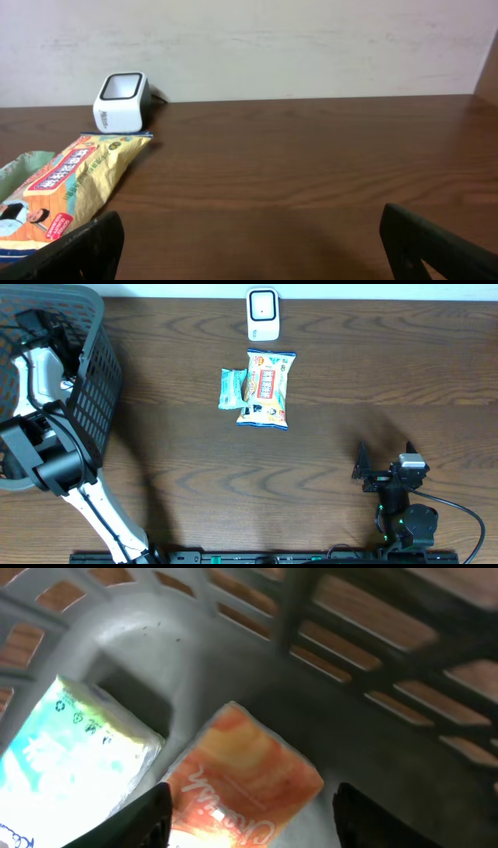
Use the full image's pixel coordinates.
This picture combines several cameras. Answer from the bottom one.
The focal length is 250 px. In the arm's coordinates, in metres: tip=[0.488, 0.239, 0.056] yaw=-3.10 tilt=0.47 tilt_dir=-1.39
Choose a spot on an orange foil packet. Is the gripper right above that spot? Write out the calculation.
Orange foil packet: at (249, 774)
Spot straight below the gripper: (248, 796)
Gap right in the image ≈ -0.001 m
Gap up in the image ≈ 0.008 m
Image right, in the arm's axes = (cos(yaw), sin(yaw)) = (cos(-3.10), sin(-3.10)) = (-0.999, -0.042)
Image up, in the arm's axes = (-sin(yaw), cos(yaw)) = (0.042, -0.999)
Move = gap right · image right + gap up · image up = -0.001 · (-0.999, -0.042) + 0.008 · (0.042, -0.999) = (0.001, -0.008) m
Target = tip + move = (0.488, 0.239) + (0.001, -0.008) = (0.489, 0.231) m
Length of the move = √(0.001² + (-0.008)²) = 0.008 m
Lined up (within 0.02 m)? 0.008 < 0.02, so yes
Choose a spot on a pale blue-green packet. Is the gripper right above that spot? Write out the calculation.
Pale blue-green packet: at (73, 750)
Spot straight below the gripper: (248, 796)
Gap right in the image ≈ -0.072 m
Gap up in the image ≈ 0.016 m
Image right, in the arm's axes = (cos(yaw), sin(yaw)) = (cos(-3.10), sin(-3.10)) = (-0.999, -0.042)
Image up, in the arm's axes = (-sin(yaw), cos(yaw)) = (0.042, -0.999)
Move = gap right · image right + gap up · image up = -0.072 · (-0.999, -0.042) + 0.016 · (0.042, -0.999) = (0.073, -0.013) m
Target = tip + move = (0.488, 0.239) + (0.073, -0.013) = (0.561, 0.226) m
Length of the move = √(0.073² + (-0.013)²) = 0.074 m
Lined up (within 0.02 m)? 0.074 ≥ 0.02, so no
